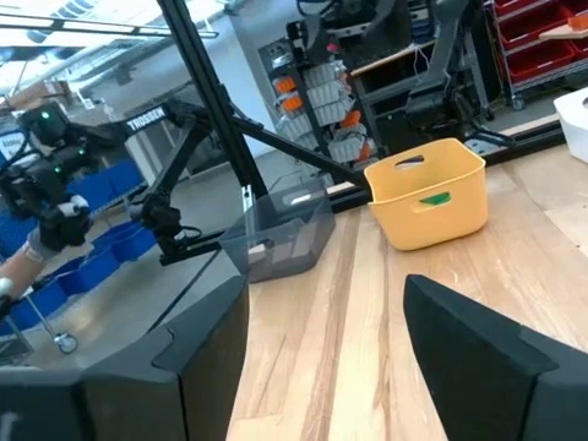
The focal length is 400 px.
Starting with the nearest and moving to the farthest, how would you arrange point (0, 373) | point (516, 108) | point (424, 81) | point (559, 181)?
point (0, 373) → point (559, 181) → point (424, 81) → point (516, 108)

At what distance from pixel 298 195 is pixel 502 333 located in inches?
26.19

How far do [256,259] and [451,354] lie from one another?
0.513 m

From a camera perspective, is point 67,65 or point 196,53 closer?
point 196,53

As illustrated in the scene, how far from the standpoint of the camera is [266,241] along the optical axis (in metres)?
0.567

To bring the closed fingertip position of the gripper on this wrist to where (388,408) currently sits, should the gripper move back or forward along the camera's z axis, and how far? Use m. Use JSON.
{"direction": "forward", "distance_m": 0.189}

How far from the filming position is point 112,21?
4007 mm

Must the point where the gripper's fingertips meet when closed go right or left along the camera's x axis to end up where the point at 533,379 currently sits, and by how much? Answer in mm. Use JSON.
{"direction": "right", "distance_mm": 27}

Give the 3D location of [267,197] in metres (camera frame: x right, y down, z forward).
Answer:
(-0.050, -0.042, 0.746)

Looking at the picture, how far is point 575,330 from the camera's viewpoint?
29.9 centimetres

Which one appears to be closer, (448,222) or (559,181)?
(448,222)

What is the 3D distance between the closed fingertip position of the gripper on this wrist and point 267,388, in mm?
298

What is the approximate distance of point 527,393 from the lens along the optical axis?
5.9 cm

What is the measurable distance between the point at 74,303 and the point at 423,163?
136.69 inches

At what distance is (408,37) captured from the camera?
46.0 centimetres

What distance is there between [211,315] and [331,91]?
102.84 inches

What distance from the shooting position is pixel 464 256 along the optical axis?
448mm

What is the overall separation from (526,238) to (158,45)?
4857 millimetres

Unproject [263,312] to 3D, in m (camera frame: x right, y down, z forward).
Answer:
(-0.039, 0.119, 0.507)

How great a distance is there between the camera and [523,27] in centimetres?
359.4

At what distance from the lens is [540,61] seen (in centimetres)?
357.5

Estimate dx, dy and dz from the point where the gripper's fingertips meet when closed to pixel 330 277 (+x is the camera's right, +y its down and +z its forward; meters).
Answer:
(0.039, 0.056, 0.419)

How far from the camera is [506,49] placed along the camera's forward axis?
3622 mm

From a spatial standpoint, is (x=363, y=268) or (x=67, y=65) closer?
(x=363, y=268)

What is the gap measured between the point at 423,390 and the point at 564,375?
0.901 feet

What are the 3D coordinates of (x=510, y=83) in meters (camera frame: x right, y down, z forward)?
(1.966, -1.244, 3.634)

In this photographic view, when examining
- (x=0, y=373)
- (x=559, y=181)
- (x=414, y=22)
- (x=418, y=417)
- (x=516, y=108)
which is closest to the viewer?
(x=0, y=373)
